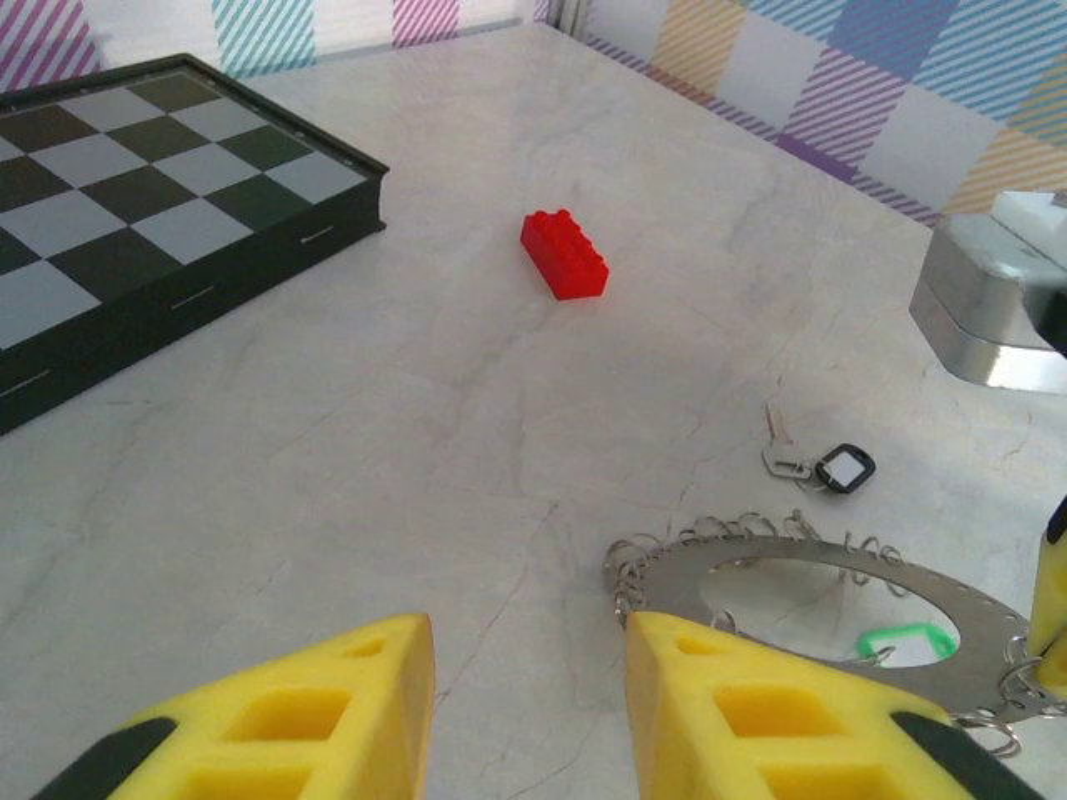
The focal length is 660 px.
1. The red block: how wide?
roughly 3.6 cm
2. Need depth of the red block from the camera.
Roughly 39.1 cm from the viewpoint.
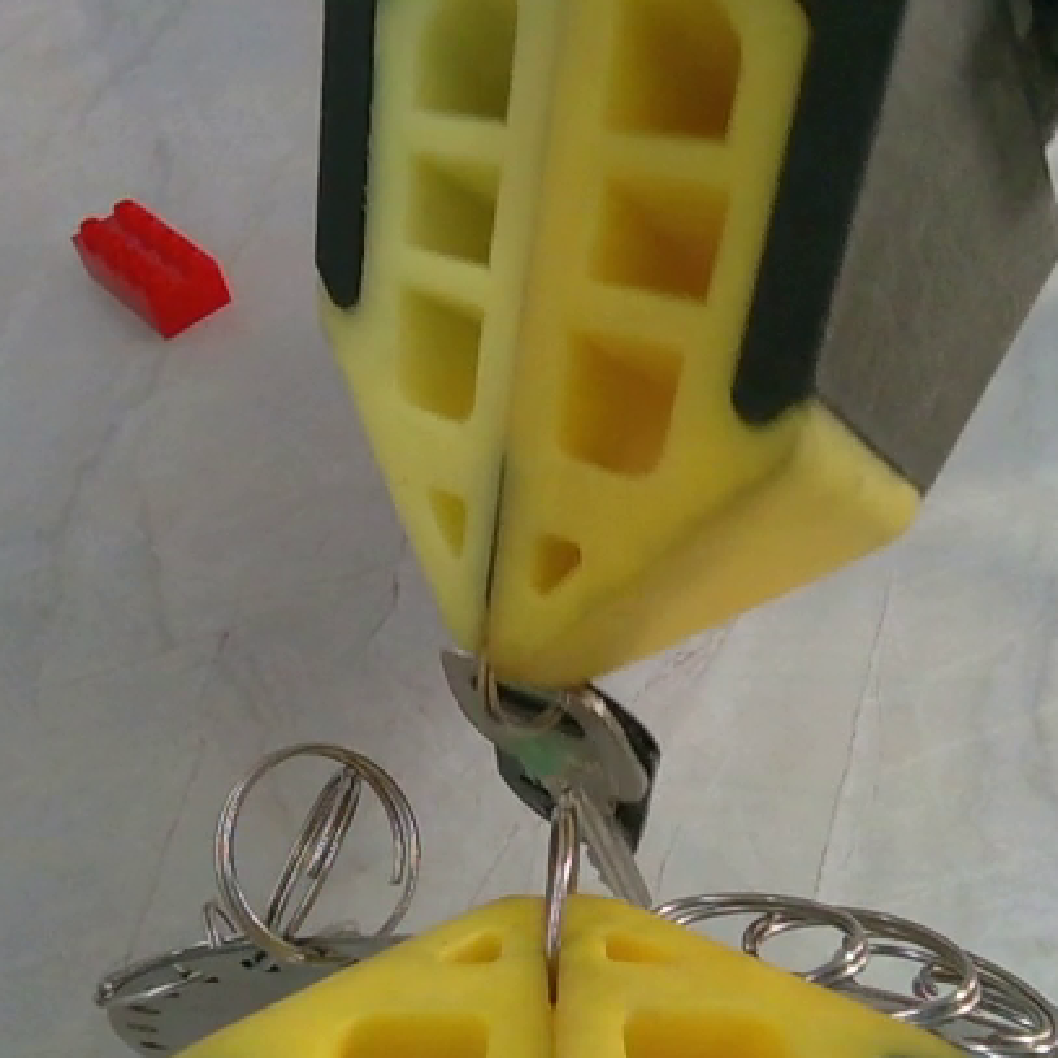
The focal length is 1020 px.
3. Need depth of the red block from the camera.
Roughly 39.6 cm from the viewpoint.
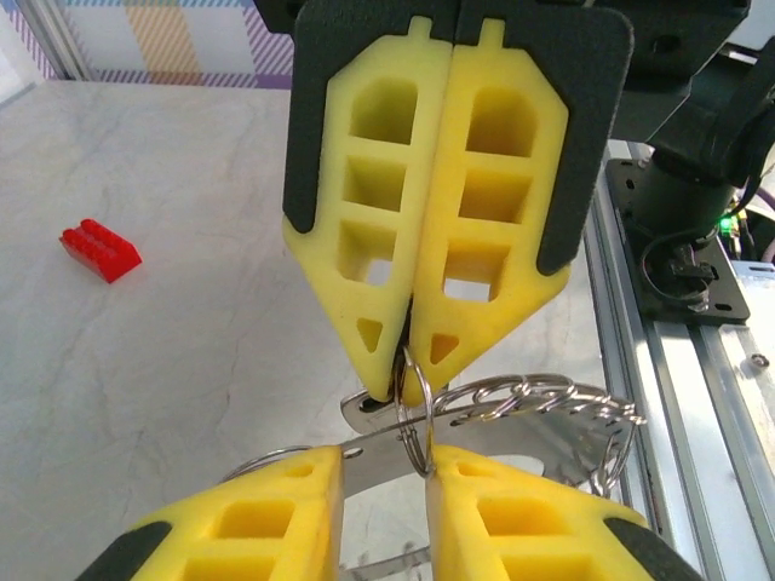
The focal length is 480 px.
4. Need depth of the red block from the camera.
Roughly 38.1 cm from the viewpoint.
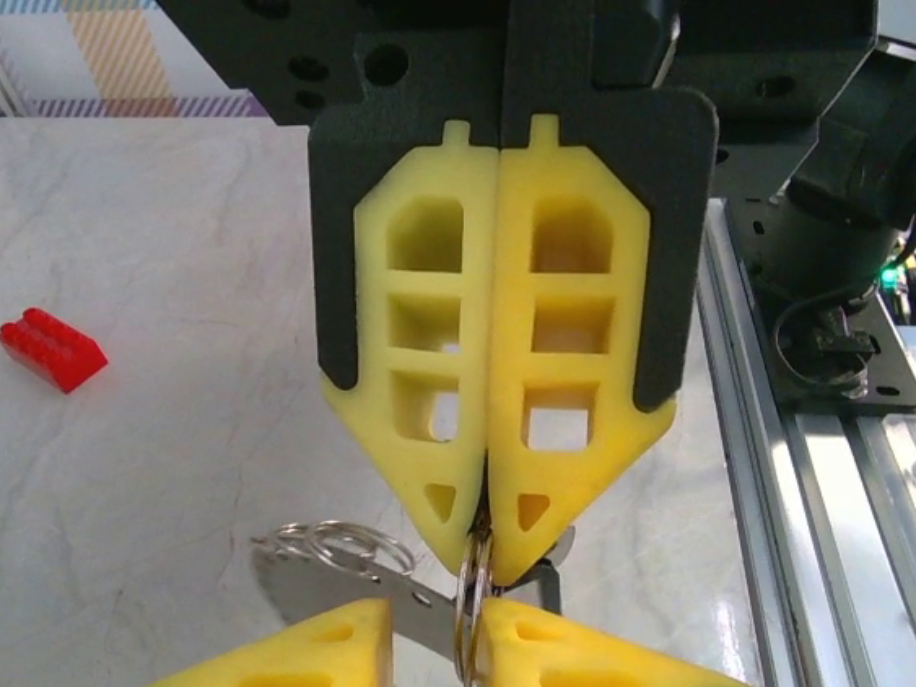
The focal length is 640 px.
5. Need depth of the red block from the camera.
Roughly 38.4 cm from the viewpoint.
